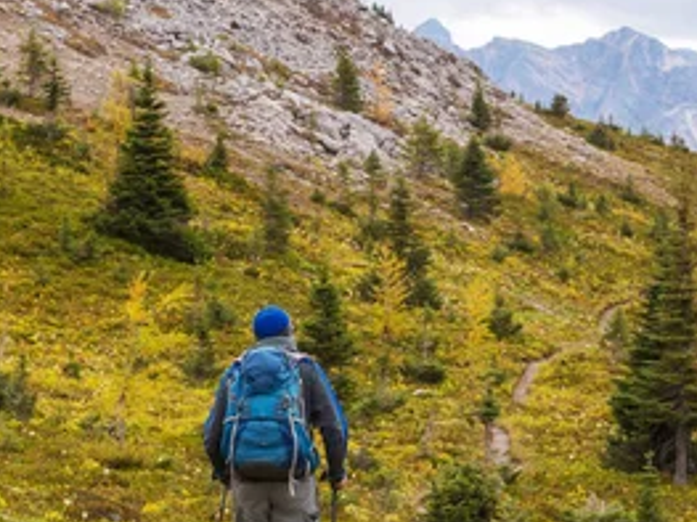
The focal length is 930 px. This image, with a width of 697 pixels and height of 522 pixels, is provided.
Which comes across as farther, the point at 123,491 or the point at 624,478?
the point at 624,478

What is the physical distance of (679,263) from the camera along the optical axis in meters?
30.1

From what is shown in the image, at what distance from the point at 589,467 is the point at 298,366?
868 inches

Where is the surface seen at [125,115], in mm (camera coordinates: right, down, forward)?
(-13557, -8841, 56069)

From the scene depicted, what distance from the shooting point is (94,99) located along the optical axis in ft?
230

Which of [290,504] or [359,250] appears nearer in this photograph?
[290,504]

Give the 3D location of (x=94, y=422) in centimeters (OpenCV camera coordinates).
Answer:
(-665, 423, 2374)

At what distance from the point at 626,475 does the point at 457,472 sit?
11466mm

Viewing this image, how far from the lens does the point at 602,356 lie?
48.3 meters

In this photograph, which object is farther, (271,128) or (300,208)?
(271,128)

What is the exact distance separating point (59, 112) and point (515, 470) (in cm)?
4830

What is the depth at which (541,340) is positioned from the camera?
170 ft

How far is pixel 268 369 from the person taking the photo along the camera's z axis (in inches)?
337

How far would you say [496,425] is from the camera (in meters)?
34.9

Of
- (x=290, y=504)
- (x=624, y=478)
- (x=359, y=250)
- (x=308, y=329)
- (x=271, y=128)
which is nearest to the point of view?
(x=290, y=504)

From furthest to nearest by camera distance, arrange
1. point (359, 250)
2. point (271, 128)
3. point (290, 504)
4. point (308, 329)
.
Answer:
point (271, 128) → point (359, 250) → point (308, 329) → point (290, 504)

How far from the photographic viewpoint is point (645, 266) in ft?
252

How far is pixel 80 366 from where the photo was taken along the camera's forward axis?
3017 centimetres

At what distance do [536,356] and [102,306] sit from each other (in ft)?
74.1

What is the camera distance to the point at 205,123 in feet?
250

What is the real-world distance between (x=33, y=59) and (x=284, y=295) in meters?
32.7

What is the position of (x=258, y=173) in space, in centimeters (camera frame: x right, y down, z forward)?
(-668, -637, 6837)

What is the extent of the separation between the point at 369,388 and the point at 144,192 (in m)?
16.4
